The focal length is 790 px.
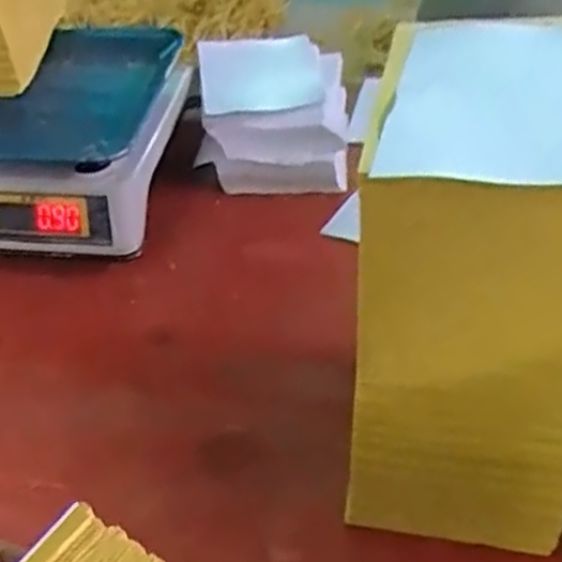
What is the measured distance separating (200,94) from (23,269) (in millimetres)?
269

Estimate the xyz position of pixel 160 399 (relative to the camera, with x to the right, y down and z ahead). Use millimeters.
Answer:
(-87, 85, 557)

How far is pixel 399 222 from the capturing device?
35.0 centimetres

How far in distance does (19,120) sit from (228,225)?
8.16 inches

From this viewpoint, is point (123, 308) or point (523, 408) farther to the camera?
point (123, 308)

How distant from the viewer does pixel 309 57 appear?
88.0cm

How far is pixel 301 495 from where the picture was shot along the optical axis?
0.502 metres

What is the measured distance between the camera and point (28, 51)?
0.747 m

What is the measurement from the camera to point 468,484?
0.434 metres

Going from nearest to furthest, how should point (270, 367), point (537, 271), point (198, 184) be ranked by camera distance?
point (537, 271), point (270, 367), point (198, 184)

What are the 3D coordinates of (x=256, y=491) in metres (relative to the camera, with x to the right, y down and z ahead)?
(-0.016, 0.135, 0.497)

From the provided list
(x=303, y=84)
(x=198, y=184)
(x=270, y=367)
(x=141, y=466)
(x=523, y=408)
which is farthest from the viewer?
(x=303, y=84)

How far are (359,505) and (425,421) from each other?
8.0 centimetres

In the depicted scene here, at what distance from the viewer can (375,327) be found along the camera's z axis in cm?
38.8

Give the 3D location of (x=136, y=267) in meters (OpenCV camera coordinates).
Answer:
(-0.124, -0.012, 0.674)

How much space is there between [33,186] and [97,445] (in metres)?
0.239

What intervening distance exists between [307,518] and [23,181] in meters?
0.360

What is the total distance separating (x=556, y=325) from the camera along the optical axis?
0.368 meters

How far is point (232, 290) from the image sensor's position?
66.5cm

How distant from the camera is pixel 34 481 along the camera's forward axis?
50.7 cm

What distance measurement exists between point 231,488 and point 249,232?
29.6cm

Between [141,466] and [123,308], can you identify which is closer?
[141,466]

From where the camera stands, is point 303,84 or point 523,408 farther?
point 303,84
